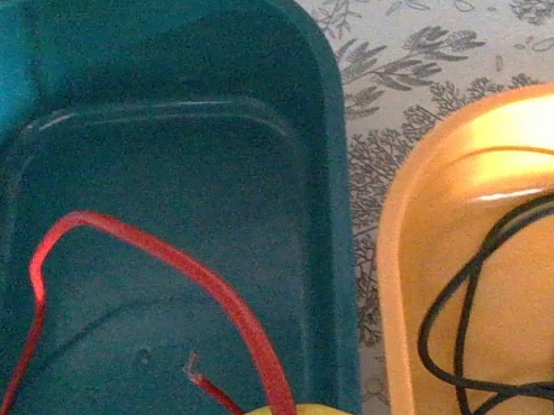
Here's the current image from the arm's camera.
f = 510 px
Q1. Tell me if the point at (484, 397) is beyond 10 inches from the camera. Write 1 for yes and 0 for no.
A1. 0

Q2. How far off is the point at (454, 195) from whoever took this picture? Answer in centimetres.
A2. I'd estimate 18.5 centimetres.

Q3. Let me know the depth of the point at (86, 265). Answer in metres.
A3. Around 0.211 metres.

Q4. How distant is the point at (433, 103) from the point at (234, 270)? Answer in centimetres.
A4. Roughly 10.9 centimetres in a straight line.

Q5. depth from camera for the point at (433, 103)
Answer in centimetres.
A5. Depth: 21.7 centimetres.

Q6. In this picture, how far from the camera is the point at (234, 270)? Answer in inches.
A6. The camera is 8.0 inches from the point at (234, 270).

